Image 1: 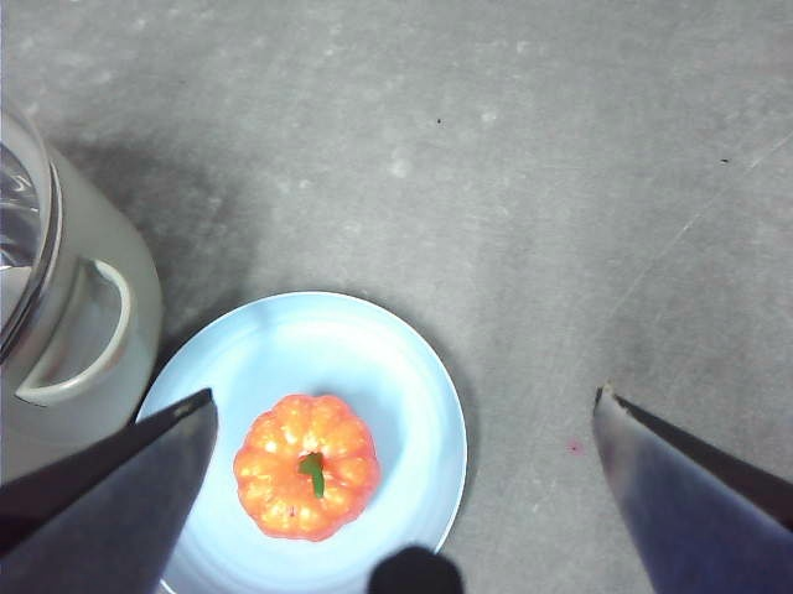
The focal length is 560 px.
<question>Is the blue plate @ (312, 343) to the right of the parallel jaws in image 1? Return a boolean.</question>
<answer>false</answer>
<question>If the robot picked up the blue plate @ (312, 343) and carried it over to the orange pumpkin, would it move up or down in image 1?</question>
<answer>down</answer>
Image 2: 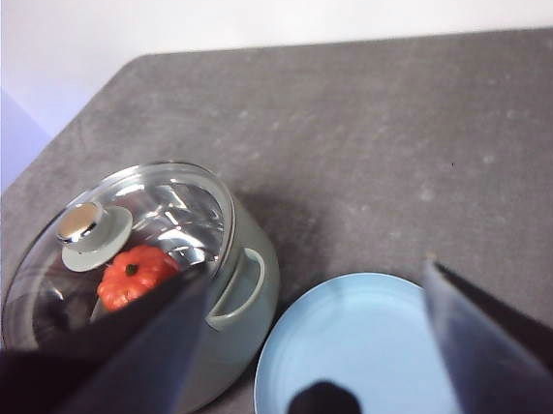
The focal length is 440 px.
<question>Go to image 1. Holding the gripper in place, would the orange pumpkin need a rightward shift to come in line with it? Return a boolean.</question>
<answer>true</answer>
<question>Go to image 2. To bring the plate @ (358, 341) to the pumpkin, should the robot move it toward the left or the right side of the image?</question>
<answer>left</answer>
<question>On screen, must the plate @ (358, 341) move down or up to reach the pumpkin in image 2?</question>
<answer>up</answer>
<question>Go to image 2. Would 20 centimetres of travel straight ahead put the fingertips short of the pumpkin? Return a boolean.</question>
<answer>true</answer>
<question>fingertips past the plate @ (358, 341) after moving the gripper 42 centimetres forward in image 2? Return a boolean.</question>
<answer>true</answer>
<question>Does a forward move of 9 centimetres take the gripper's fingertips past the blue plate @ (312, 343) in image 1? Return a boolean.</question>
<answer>false</answer>
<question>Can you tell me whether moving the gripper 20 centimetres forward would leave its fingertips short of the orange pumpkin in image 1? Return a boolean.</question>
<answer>false</answer>
